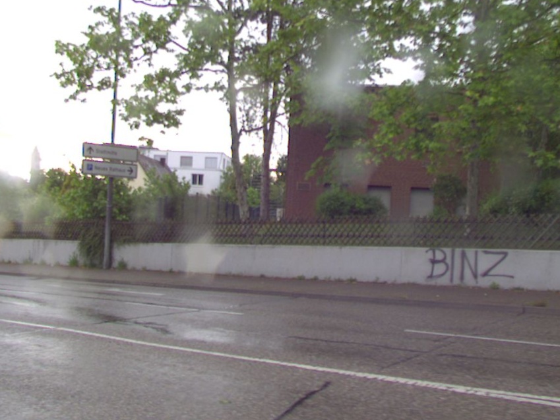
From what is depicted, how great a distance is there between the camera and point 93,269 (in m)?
22.1

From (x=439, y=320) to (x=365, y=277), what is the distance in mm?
5800

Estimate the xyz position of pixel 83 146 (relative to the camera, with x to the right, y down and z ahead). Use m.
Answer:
(-6.31, -1.98, 20.91)

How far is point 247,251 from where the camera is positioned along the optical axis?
18.7m

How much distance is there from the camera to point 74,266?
23.0 metres

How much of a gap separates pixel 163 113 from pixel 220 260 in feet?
15.4

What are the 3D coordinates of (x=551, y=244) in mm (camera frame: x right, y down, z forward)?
(5775, 712, 14152)

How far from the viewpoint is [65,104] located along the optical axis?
17.9m

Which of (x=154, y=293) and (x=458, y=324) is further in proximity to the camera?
(x=154, y=293)

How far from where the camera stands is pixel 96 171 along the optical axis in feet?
69.7

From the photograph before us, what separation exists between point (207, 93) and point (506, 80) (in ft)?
33.2

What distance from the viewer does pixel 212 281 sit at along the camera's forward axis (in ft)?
56.4

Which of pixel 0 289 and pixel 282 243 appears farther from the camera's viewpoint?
pixel 282 243

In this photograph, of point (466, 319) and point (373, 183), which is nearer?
point (466, 319)

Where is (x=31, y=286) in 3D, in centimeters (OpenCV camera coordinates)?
(-648, 194, 1703)

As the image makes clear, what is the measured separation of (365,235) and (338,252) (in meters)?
3.67

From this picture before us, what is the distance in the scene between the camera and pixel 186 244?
2006cm

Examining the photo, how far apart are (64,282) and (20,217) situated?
40.0ft

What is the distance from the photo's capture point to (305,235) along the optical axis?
68.2ft

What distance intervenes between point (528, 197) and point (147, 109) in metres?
12.1

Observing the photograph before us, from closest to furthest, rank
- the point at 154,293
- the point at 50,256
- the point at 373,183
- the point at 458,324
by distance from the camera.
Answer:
1. the point at 458,324
2. the point at 154,293
3. the point at 50,256
4. the point at 373,183

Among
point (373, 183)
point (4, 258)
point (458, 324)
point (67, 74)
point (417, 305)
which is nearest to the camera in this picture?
point (458, 324)

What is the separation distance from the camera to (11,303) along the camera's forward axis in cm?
1247
